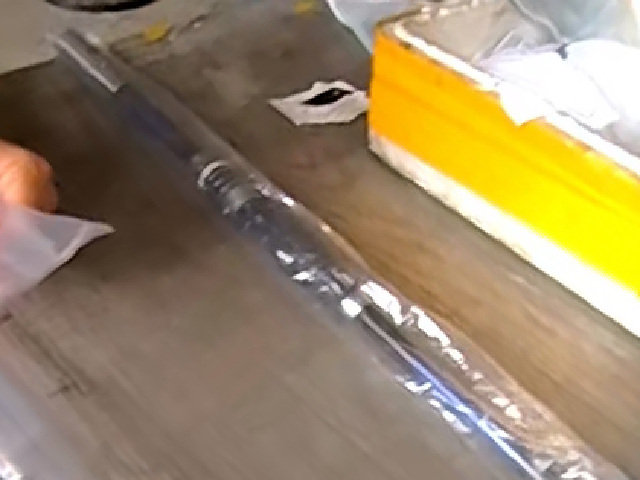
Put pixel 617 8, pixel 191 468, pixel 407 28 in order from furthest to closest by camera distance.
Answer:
pixel 617 8 → pixel 407 28 → pixel 191 468

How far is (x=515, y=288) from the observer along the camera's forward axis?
1.790 ft

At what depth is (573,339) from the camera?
51.7 centimetres

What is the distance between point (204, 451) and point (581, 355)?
0.731 feet

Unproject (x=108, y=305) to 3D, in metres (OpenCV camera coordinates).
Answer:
(-0.121, 0.038, 0.516)

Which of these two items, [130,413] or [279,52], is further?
[279,52]

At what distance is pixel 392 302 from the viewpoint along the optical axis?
0.477m

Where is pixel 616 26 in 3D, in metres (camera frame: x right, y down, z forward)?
(0.224, -0.161, 0.673)

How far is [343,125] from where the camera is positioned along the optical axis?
0.687m

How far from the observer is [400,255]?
0.571 meters

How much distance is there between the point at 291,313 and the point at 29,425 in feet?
0.504

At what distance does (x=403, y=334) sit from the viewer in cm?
47.0

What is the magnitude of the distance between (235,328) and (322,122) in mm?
236

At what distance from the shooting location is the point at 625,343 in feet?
1.687

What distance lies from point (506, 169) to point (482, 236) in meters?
0.054

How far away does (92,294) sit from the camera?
52.1 cm

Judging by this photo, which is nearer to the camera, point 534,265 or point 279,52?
point 534,265

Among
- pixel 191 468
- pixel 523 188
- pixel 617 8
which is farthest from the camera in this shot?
pixel 617 8

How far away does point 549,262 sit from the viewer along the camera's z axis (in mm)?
550

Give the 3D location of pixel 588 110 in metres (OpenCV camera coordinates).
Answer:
(0.178, -0.086, 0.589)

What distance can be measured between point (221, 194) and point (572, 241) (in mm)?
219

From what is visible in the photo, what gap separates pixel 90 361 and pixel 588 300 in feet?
0.952
